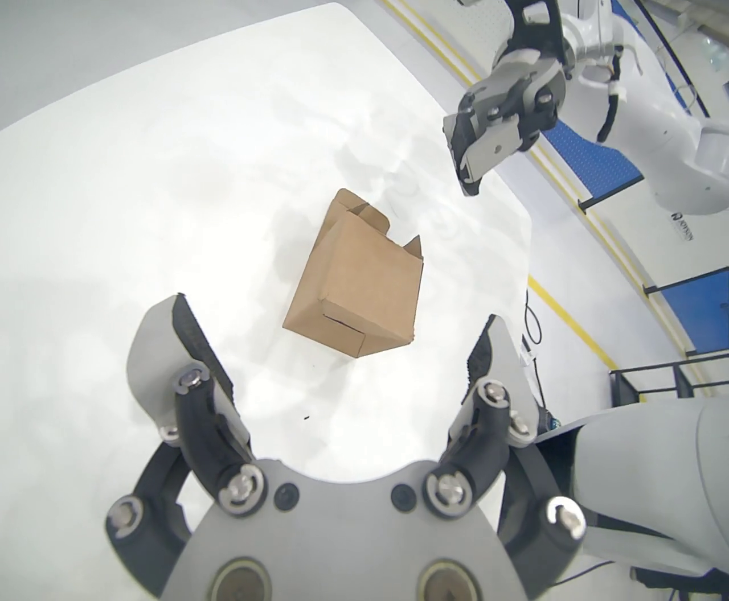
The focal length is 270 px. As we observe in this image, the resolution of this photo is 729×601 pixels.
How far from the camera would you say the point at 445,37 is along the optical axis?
7.192 feet

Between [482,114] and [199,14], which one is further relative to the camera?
[199,14]

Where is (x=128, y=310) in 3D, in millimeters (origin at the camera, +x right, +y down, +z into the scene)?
(-151, 4, 182)

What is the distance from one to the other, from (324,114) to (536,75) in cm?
25.3

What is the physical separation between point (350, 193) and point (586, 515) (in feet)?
1.990

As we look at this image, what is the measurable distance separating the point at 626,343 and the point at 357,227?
3196 mm

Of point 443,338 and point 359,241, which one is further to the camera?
point 443,338

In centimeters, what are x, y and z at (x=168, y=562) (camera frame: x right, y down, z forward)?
(-3.9, 5.5, 5.3)

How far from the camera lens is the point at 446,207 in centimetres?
43.4

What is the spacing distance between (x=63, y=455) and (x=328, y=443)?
0.567 ft

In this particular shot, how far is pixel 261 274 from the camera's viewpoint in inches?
9.53

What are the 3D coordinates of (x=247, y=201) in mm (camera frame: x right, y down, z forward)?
(-96, -98, 257)

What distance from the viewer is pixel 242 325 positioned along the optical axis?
8.66 inches

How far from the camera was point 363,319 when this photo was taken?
0.191 meters

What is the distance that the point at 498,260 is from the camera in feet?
1.563

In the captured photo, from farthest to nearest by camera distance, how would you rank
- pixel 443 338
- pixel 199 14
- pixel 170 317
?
1. pixel 199 14
2. pixel 443 338
3. pixel 170 317

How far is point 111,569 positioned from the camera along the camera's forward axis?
135 mm

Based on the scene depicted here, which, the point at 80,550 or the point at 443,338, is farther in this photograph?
the point at 443,338

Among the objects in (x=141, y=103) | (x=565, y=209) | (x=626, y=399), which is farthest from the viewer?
(x=565, y=209)

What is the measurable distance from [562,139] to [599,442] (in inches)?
126.66

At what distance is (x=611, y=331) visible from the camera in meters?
2.142

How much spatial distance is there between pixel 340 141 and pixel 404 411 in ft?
1.107

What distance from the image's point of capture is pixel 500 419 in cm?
7.6
